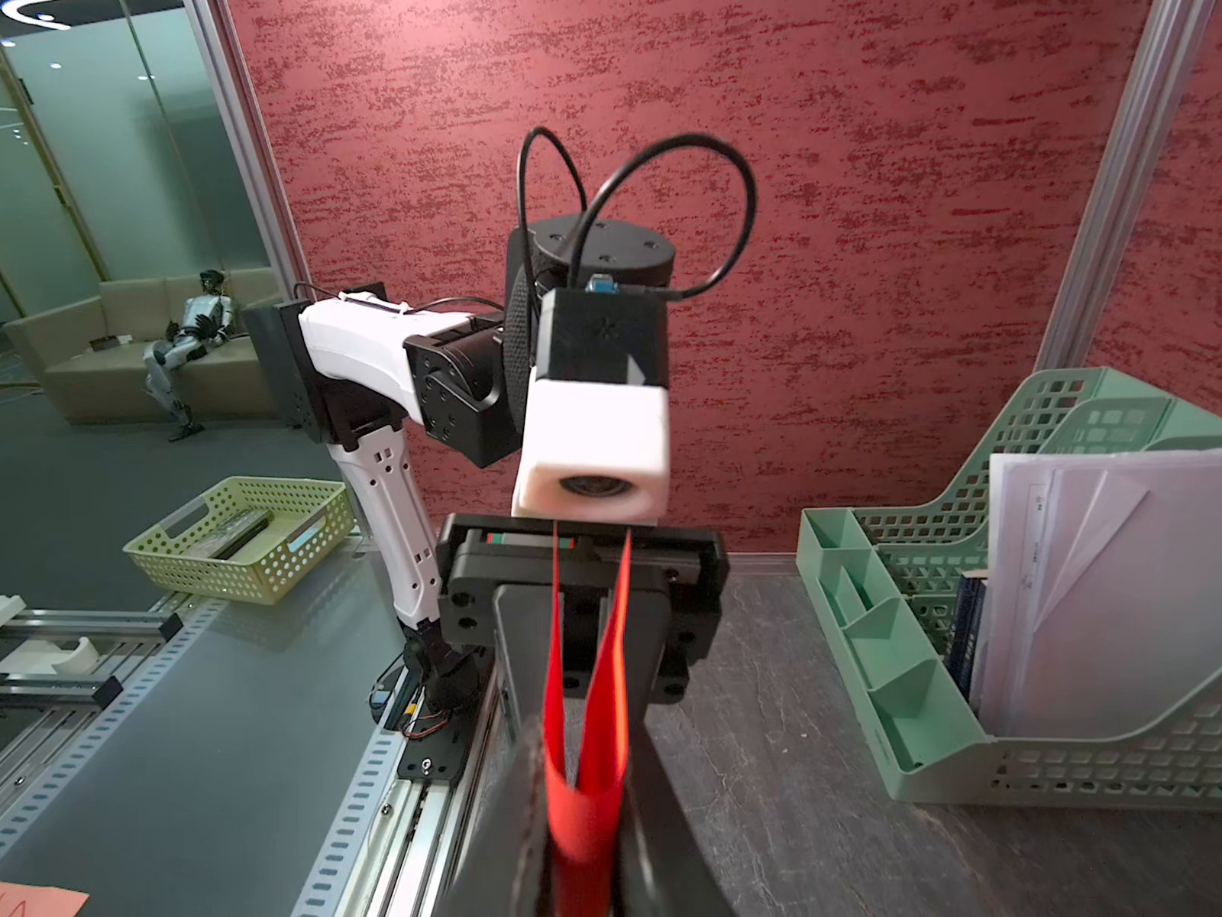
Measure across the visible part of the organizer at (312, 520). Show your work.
Physical size ≈ 32.3 cm
Edge pixels: (139, 535), (336, 544)
Apparent size = sqrt((336 - 139)^2 + (544 - 535)^2) = 197 px
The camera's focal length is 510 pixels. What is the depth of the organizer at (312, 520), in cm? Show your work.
Depth = focal length * physical size / apparent size = 510 * 32.3 / 197 = 83.6 cm
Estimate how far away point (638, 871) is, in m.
0.06
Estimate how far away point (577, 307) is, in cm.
12.4
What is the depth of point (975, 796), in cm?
47.8
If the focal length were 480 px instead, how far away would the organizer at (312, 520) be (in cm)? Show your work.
Depth = focal length * physical size / apparent size = 480 * 32.3 / 197 = 78.7 cm
